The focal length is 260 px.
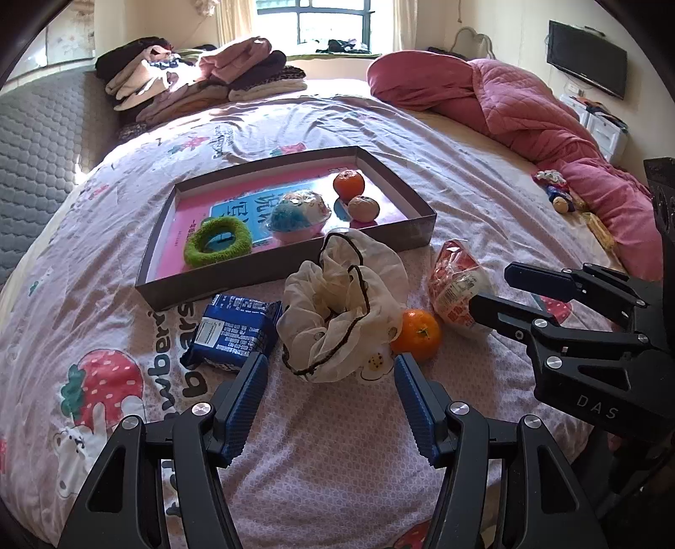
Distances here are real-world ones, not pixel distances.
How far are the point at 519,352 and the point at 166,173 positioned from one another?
62.3cm

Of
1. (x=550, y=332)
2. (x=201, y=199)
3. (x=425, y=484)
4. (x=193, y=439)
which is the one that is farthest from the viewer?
(x=201, y=199)

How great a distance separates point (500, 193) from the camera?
32.5cm

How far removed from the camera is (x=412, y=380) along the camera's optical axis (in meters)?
0.095

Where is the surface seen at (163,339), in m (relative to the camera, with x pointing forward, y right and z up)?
(0.189, -0.147, -0.043)

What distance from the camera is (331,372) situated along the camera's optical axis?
0.140 m

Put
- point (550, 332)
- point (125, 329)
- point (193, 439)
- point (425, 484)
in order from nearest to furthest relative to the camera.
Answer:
point (193, 439), point (550, 332), point (425, 484), point (125, 329)

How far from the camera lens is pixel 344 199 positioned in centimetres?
30.8

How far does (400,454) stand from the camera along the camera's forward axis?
0.139 m

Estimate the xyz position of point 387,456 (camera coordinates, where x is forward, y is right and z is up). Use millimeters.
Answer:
(138, 34, -106)

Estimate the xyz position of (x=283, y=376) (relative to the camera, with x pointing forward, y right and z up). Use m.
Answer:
(0.174, -0.035, -0.060)

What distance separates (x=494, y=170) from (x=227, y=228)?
47.5cm

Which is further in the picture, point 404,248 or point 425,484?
point 404,248

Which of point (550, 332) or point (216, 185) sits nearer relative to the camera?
point (550, 332)

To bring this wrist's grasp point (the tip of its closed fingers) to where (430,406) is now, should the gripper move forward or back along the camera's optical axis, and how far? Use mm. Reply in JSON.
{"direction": "back", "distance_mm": 53}

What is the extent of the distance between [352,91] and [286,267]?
3.469 ft

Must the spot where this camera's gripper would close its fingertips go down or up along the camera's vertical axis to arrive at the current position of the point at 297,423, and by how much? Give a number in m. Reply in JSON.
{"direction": "down", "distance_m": 0.053}

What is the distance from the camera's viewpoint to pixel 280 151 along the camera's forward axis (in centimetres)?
44.4

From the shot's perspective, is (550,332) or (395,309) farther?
(395,309)

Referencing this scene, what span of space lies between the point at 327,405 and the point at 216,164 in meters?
0.458

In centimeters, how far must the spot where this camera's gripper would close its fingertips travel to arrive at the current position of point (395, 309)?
4.7

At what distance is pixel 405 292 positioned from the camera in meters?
0.176

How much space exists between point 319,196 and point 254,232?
8.5 centimetres

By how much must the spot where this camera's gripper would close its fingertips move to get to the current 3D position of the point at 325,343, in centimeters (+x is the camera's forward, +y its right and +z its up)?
(1.6, -0.4, 0.4)

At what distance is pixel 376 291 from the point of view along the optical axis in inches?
6.04

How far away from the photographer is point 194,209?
321 mm

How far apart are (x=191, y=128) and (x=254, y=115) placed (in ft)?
0.679
